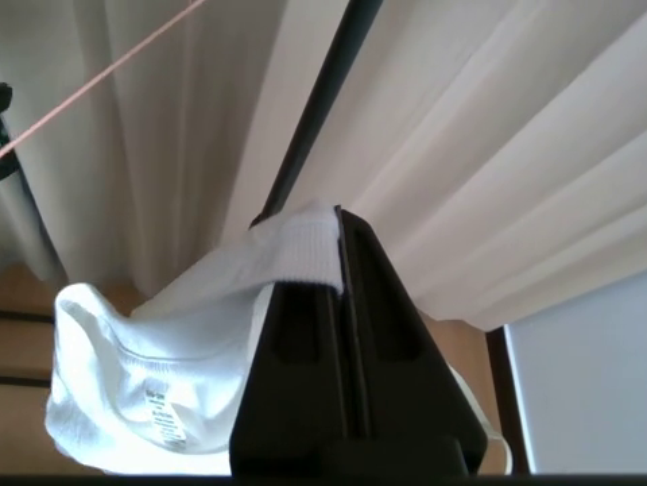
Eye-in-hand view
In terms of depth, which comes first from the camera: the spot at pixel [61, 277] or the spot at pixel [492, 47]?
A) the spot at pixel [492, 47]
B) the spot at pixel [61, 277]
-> A
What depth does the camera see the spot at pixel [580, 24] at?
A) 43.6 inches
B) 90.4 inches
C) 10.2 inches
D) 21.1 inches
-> D
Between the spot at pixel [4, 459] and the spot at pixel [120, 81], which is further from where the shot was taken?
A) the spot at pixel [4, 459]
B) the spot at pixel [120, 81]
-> A
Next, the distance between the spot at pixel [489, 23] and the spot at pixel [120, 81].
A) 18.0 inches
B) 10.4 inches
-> A
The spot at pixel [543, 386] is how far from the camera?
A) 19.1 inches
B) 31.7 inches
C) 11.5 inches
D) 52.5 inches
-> D
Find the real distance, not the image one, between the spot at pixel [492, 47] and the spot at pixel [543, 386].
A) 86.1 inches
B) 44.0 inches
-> B
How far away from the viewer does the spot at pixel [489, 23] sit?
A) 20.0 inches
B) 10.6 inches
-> A
